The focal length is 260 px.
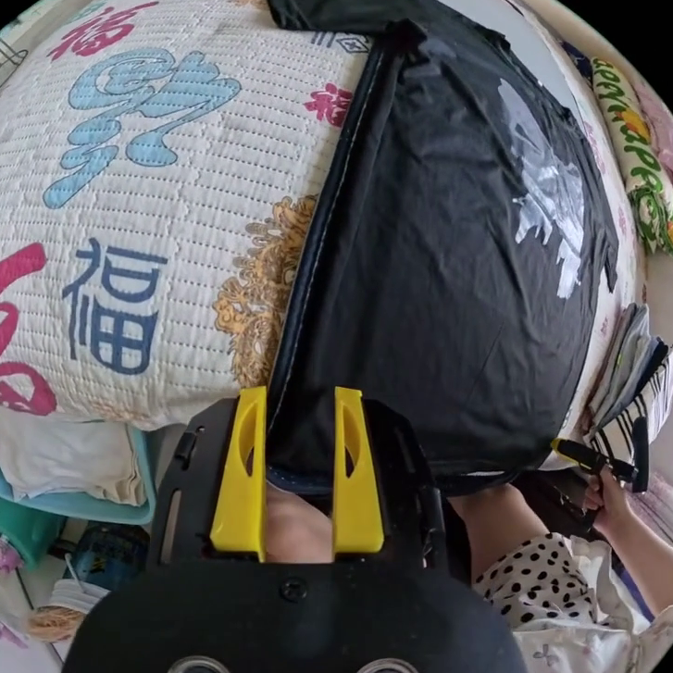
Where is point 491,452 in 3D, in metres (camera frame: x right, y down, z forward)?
(0.253, 0.170, 0.353)

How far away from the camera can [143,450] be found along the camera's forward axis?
41.1 cm

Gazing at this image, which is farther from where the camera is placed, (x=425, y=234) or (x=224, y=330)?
(x=425, y=234)

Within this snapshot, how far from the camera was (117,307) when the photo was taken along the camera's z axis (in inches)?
6.28

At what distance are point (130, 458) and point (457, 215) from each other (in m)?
0.716

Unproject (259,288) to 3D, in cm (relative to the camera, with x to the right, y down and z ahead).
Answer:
(-6.2, -4.1, 20.8)

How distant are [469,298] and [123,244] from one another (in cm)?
33.0

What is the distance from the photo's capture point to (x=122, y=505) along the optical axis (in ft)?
1.390

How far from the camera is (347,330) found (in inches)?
9.09

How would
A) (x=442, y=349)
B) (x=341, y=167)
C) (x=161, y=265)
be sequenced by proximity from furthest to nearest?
(x=442, y=349)
(x=341, y=167)
(x=161, y=265)

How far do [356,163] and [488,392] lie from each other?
0.987 feet

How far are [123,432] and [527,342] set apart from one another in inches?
29.15

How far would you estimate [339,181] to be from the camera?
0.698ft

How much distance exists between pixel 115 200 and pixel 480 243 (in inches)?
13.86

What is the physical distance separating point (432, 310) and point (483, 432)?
0.205 m

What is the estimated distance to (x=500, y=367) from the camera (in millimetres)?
308

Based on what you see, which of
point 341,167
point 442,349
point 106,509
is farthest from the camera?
point 106,509

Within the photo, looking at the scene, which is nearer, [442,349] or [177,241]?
[177,241]

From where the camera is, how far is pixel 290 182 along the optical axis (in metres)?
0.208

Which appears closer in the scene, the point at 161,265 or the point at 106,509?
the point at 161,265

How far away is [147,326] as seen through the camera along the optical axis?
0.171 meters

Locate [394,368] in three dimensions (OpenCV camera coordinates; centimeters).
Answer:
(5.7, 3.0, 25.4)

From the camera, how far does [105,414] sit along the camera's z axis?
0.175m
